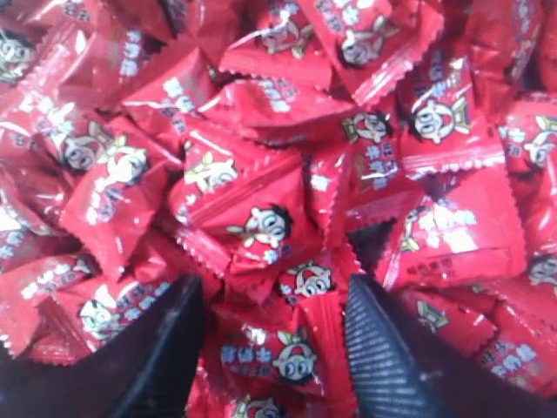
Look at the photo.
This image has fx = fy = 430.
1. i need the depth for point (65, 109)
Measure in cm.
12.1 centimeters.
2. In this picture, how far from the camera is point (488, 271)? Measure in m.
0.108 meters.
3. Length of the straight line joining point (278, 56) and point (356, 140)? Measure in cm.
3.3 centimeters.
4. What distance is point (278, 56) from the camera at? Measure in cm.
11.8 centimeters.
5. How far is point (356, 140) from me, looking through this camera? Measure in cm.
12.6 centimeters.
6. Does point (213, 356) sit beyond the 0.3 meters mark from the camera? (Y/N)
N.
